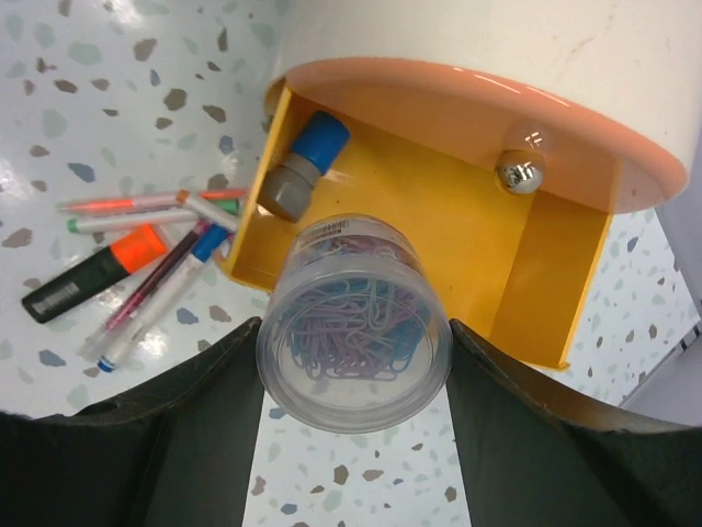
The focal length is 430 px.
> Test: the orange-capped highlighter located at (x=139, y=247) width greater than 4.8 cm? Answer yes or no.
no
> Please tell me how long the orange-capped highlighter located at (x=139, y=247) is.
10.6 cm
